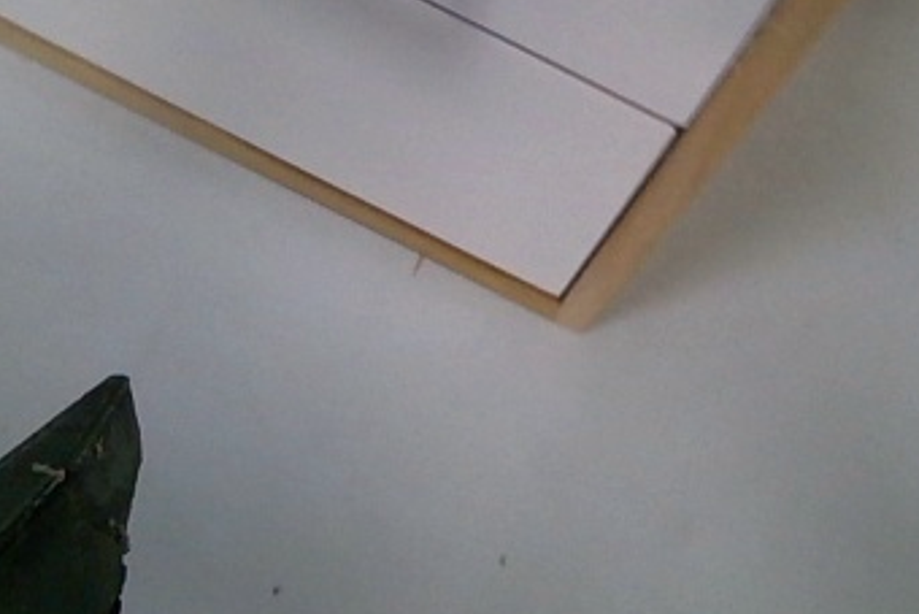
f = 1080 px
With 0.1 m more along my pointing direction, would I still be short of the drawer seen at <325, 68>? Write 1 for yes and 0 for no.

1

Determine if the drawer seen at <325, 68> is positioned left of the end effector. Write 1 for yes and 0 for no.

1

